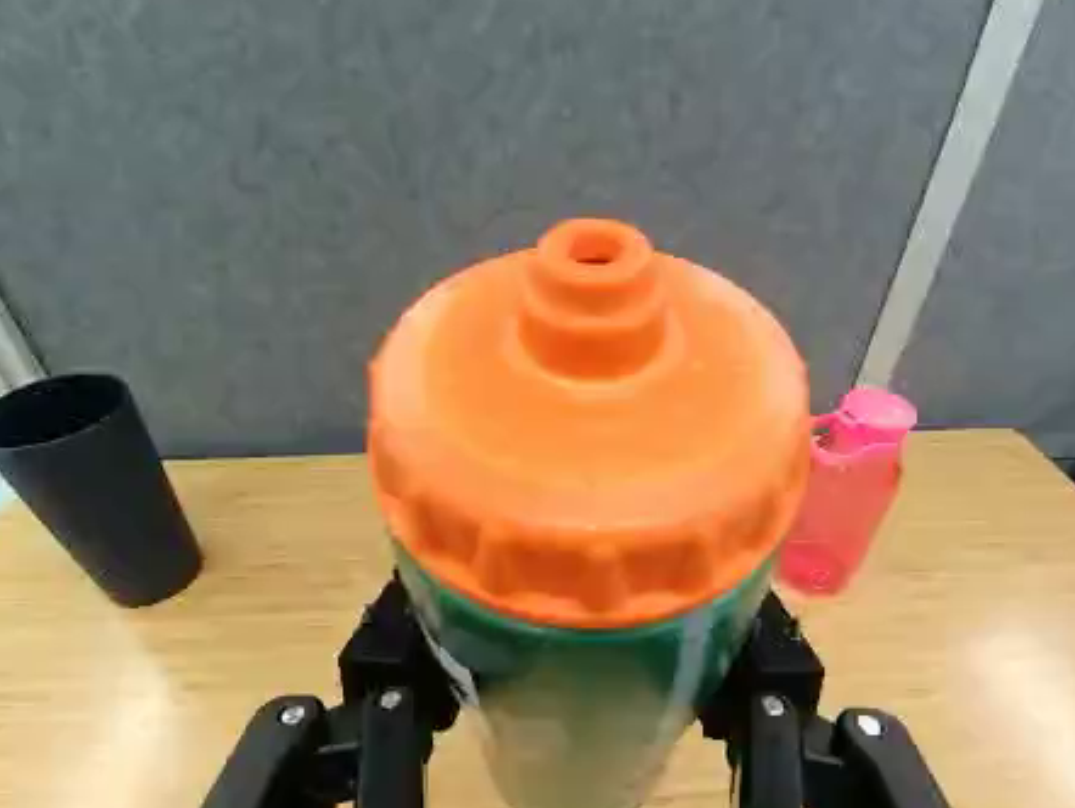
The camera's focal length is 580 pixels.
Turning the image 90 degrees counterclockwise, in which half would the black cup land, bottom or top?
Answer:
bottom
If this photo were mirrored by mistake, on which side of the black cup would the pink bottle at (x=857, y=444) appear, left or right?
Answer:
left
